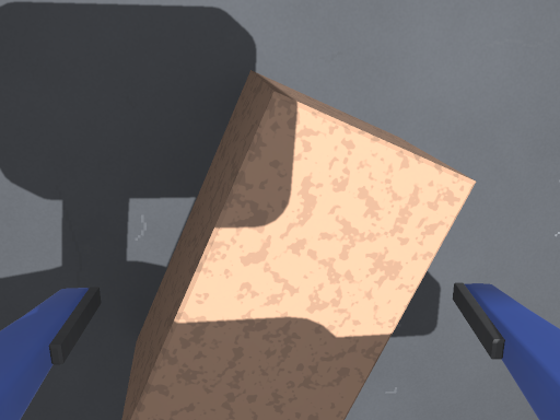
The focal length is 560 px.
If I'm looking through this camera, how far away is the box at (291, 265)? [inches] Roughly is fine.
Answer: Approx. 4 inches
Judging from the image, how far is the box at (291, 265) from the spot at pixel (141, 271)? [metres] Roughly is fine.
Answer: Approx. 0.06 metres
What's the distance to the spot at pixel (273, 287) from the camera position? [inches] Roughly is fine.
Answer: Approx. 4 inches
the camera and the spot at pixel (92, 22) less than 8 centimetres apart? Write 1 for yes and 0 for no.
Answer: 0
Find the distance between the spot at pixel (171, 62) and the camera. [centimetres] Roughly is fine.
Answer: Approx. 13 centimetres
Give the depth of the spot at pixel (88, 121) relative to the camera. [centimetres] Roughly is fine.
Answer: Approx. 13 centimetres
